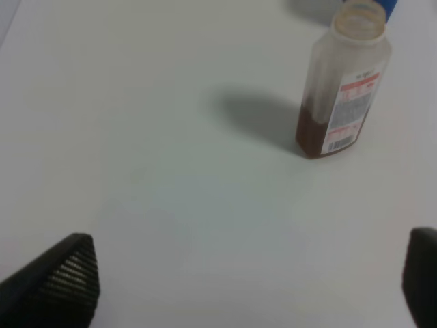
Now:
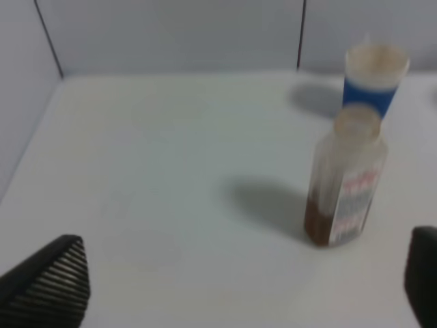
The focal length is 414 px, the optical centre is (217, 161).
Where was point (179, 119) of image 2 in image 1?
[162, 27]
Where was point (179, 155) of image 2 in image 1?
[163, 66]
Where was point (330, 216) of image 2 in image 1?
[325, 124]
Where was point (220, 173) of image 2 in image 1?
[208, 85]
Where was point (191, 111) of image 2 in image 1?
[175, 18]
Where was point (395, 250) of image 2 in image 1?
[389, 159]
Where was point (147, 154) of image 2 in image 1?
[128, 65]
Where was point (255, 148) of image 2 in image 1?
[245, 58]
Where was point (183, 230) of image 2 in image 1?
[170, 144]
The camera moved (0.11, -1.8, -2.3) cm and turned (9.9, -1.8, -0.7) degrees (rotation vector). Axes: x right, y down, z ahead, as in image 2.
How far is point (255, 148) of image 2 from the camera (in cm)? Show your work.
Same point in image 1: (245, 58)
Lens distortion: small
Without the rotation = (245, 58) rotated by (-9.9, 1.8, 0.7) degrees = (258, 132)
Parallax in y = 132 − 148 = -16 px
Pixels from centre = 132 − 161 = -29 px
Depth = (focal length × move down − pixels from centre × move ahead) ÷ parallax = (414 × (-1.8) − (-29) × (-2.3)) ÷ (-16) = (-745.2 − 66.7) ÷ (-16) = -811.9 ÷ (-16) = 50.7 cm
